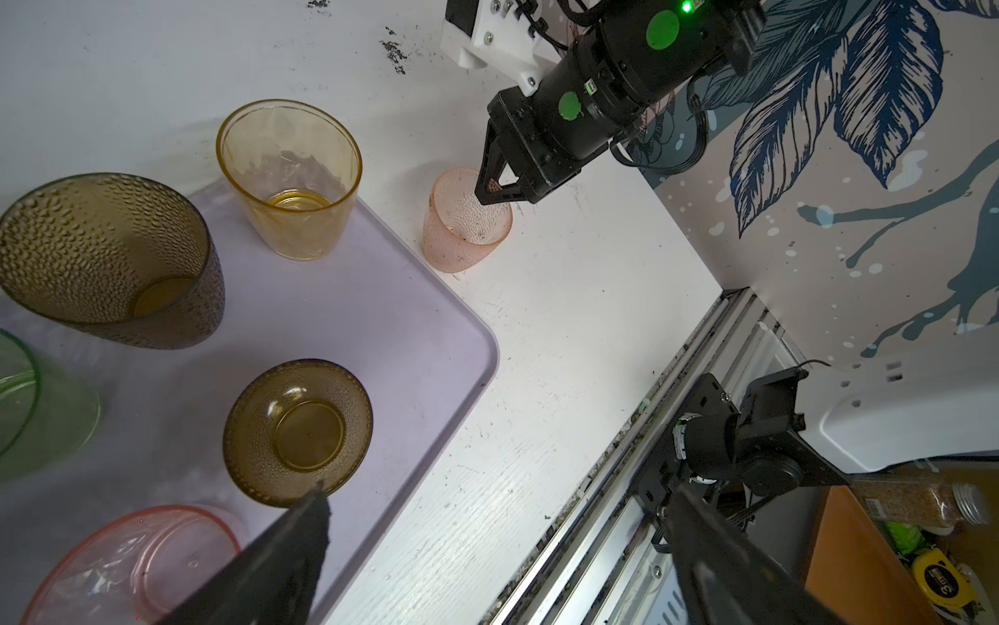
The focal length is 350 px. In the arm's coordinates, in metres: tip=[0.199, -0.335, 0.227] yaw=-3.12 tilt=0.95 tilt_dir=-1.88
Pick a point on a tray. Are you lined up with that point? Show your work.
Tray: pixel (406, 336)
Spot straight below the gripper: (379, 484)
Offset right in the image: about 0.008 m
Offset up in the image: about 0.112 m
Image right, in the arm's axes = (cos(yaw), sin(yaw)) = (cos(-3.12), sin(-3.12)) = (-1.000, -0.022)
Image up, in the arm's axes = (-sin(yaw), cos(yaw)) = (0.022, -1.000)
Move = offset right * image right + offset up * image up = 0.008 * (-1.000, -0.022) + 0.112 * (0.022, -1.000) = (-0.006, -0.112) m
New position = tip + move = (0.199, -0.335) + (-0.006, -0.112) = (0.193, -0.447) m
Length of the move = sqrt((-0.006)^2 + (-0.112)^2) = 0.112 m
Lined up (within 0.02 m)? 0.112 >= 0.02, so no
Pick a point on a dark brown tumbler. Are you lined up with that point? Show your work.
Dark brown tumbler: pixel (107, 254)
Spot straight below the gripper: (379, 484)
Offset right in the image: about -0.179 m
Offset up in the image: about 0.121 m
Image right, in the arm's axes = (cos(yaw), sin(yaw)) = (cos(-3.12), sin(-3.12)) = (-1.000, -0.022)
Image up, in the arm's axes = (-sin(yaw), cos(yaw)) = (0.022, -1.000)
Move = offset right * image right + offset up * image up = -0.179 * (-1.000, -0.022) + 0.121 * (0.022, -1.000) = (0.182, -0.117) m
New position = tip + move = (0.199, -0.335) + (0.182, -0.117) = (0.381, -0.452) m
Length of the move = sqrt(0.182^2 + (-0.117)^2) = 0.216 m
Lined up (within 0.02 m)? 0.216 >= 0.02, so no
